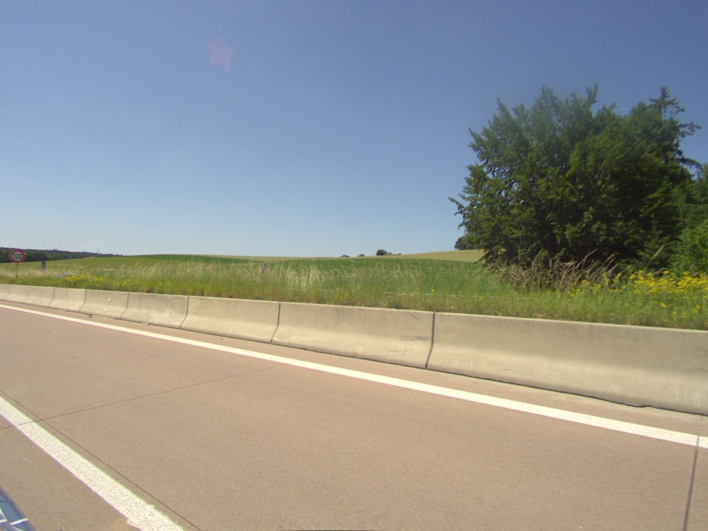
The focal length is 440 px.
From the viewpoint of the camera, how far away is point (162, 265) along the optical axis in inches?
534

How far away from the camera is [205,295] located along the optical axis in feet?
36.6

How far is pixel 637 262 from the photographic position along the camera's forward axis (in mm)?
32352

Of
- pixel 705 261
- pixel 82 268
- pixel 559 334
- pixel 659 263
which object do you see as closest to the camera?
pixel 559 334

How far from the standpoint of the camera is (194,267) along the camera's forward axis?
13.1 metres

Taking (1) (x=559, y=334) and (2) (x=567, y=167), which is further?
(2) (x=567, y=167)

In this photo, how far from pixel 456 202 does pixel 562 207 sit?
8878 millimetres

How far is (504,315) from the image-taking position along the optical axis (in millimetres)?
6421

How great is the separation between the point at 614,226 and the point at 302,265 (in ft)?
103

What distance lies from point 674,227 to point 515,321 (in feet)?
121

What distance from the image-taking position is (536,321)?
5.81m

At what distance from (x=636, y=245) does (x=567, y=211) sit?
5295mm

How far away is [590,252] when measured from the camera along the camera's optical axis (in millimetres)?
33294

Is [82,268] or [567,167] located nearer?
[82,268]

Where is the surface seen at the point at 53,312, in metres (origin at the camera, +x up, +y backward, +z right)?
(-1.76, -16.46, -11.57)

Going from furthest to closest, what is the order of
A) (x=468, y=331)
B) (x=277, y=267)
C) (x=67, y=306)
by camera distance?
(x=67, y=306) → (x=277, y=267) → (x=468, y=331)

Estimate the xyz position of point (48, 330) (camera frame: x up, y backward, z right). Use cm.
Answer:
(-164, -1114, -795)

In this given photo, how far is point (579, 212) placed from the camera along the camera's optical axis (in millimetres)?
35760

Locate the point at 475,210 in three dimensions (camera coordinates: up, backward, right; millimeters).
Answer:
(4795, -40386, 10890)

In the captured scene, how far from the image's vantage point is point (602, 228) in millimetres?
32980

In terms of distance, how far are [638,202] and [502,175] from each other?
10433 mm

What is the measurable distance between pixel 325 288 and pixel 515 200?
3493cm

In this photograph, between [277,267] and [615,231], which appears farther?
[615,231]
